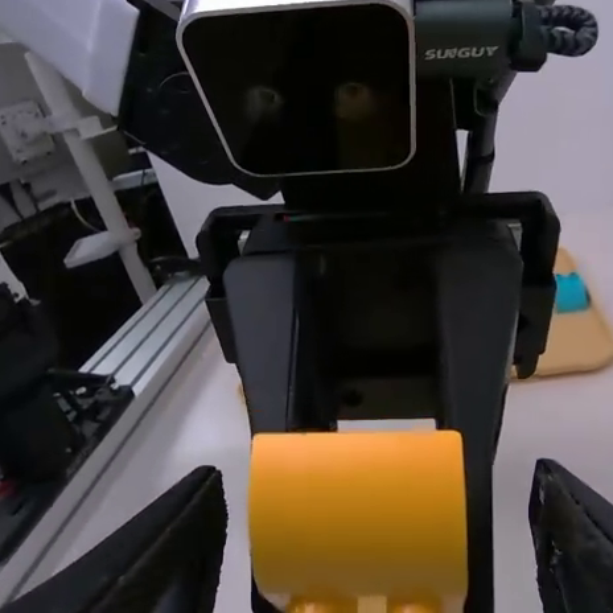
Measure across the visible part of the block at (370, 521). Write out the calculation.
Physical size: about 3.1 cm
Edge pixels: (249, 521), (465, 521)
Apparent size = 465 - 249 = 216 px
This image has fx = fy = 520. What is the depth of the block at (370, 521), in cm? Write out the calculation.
Distance from the camera = focal length * physical size / apparent size = 520 * 3.1 / 216 = 7.5 cm
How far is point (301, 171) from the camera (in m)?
0.115
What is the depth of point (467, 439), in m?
0.102
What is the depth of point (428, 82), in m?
0.115
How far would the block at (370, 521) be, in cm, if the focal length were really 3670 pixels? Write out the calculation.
Distance from the camera = focal length * physical size / apparent size = 3670 * 3.1 / 216 = 52.7 cm
